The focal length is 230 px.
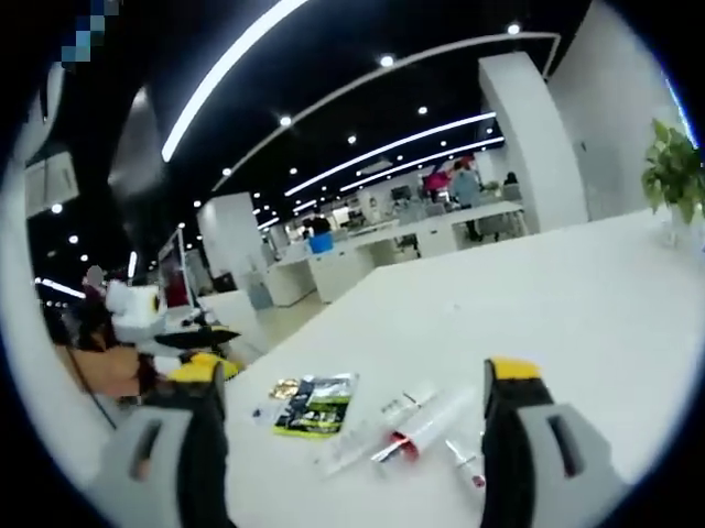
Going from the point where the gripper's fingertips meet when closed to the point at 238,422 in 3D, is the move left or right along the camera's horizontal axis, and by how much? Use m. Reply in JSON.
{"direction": "left", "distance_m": 0.228}

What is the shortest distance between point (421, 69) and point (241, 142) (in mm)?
2842

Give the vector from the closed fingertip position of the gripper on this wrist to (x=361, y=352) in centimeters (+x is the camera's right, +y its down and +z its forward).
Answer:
(0.5, 14.6, 35.2)

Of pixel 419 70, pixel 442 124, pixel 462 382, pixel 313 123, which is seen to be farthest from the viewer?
pixel 442 124

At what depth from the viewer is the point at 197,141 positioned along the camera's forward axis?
7.602 ft

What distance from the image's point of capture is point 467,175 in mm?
3734

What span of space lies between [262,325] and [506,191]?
4.53 meters

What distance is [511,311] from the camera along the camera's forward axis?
401 millimetres

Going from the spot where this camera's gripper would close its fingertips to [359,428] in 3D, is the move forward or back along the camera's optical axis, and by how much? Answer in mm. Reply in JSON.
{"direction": "forward", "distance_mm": 137}

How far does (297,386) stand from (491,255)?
2.652 feet

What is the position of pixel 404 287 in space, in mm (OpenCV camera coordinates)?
(179, 95, 803)

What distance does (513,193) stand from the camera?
3049 millimetres

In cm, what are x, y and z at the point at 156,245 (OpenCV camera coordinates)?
(-416.6, -32.1, 353.5)

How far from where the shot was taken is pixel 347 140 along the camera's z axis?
13.496ft

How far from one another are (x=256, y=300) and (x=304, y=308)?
1.32 m

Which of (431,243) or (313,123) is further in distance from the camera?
(313,123)

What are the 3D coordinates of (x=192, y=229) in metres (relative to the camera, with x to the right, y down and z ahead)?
(-3.811, -0.746, 4.418)

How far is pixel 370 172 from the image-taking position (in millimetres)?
5021

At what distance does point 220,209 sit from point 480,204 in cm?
485.4

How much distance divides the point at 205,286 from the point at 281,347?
5.02 m

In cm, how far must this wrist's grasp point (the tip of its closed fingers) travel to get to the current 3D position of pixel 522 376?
8.4

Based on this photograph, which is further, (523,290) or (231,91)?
(231,91)

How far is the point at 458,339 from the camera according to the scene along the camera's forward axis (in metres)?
0.40

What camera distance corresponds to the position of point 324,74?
6.672ft

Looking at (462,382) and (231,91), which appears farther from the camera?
(231,91)

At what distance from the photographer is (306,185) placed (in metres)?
5.08

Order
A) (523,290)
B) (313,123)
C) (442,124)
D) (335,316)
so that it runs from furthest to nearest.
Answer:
(442,124), (313,123), (335,316), (523,290)
